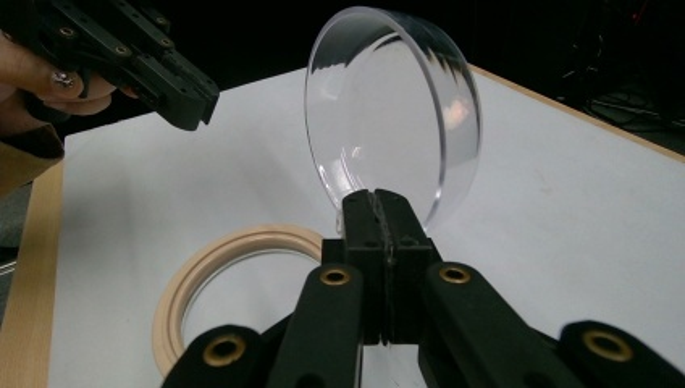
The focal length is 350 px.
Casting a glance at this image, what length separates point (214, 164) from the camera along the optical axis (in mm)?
359

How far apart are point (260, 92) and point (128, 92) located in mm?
290

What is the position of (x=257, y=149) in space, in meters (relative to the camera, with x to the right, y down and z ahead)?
(-0.088, -0.048, 0.372)

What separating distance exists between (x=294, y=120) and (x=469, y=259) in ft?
0.830

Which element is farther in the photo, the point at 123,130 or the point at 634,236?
the point at 123,130

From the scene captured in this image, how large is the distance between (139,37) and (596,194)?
353 mm

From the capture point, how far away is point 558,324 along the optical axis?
215 mm

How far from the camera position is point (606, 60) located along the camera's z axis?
5.283ft

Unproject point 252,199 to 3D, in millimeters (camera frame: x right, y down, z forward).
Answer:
(-80, 4, 317)

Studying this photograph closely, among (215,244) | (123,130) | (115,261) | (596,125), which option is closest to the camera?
(215,244)

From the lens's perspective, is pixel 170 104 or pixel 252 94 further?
pixel 252 94

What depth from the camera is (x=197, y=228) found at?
11.59 inches

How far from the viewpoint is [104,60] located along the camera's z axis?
176 millimetres

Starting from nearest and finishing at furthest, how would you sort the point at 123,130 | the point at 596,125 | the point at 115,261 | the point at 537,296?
the point at 537,296 < the point at 115,261 < the point at 596,125 < the point at 123,130

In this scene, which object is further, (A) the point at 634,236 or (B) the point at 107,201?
(B) the point at 107,201

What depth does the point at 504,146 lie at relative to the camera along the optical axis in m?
0.348

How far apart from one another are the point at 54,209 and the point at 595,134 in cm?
52.8

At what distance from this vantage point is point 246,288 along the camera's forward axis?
250 mm

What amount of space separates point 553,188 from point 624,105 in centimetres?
182.7

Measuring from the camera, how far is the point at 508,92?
0.425m

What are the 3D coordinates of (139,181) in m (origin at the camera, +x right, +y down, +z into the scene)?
(-0.198, -0.013, 0.343)

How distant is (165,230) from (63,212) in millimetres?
107

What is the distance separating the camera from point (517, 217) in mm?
279
